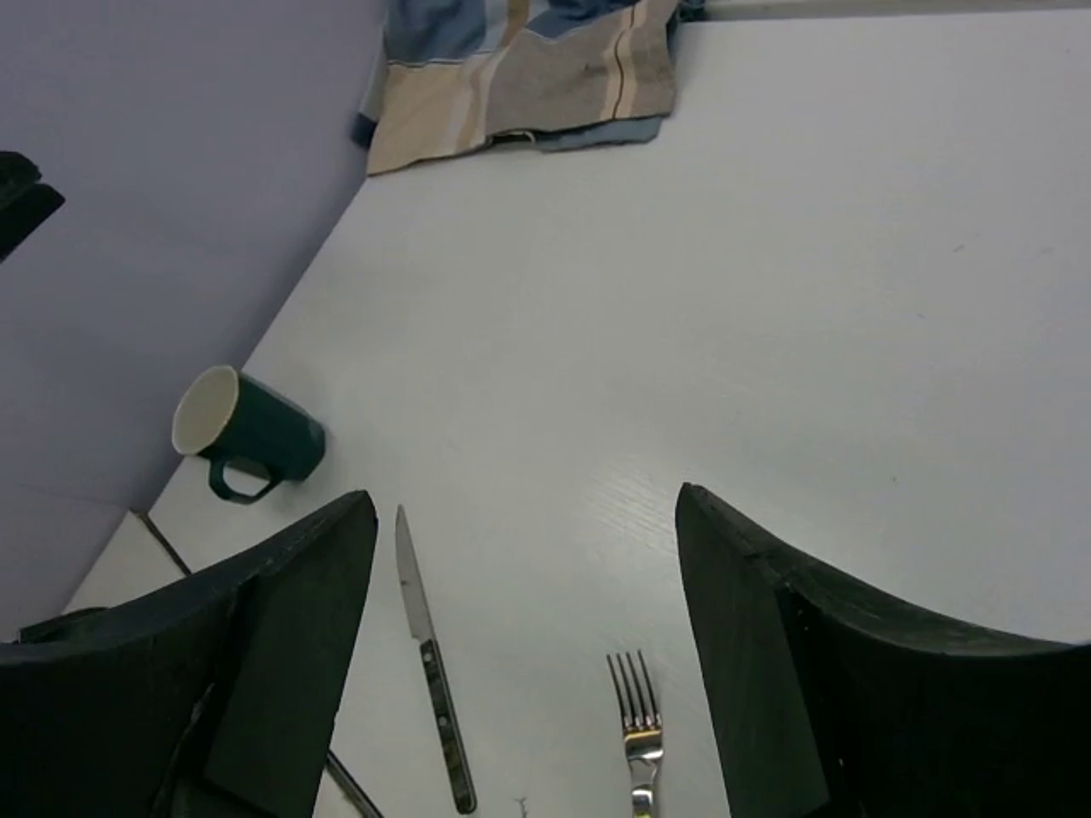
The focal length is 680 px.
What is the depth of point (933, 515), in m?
0.355
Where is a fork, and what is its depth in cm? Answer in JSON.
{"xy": [641, 723], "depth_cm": 38.7}
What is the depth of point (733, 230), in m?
0.494
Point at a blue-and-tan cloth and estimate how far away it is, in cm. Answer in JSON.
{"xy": [563, 75], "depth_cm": 66.2}
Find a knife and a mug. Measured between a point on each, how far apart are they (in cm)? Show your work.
Knife: at (415, 600), depth ≈ 50.8 cm
Mug: at (232, 421), depth ≈ 54.4 cm
Difference across the image ≈ 20.6 cm
Depth difference = 54.4 − 50.8 = 3.6 cm
Total distance = √(difference across the image² + depth difference²) = √(20.6² + 3.6²) = 20.9 cm
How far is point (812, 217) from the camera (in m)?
0.467
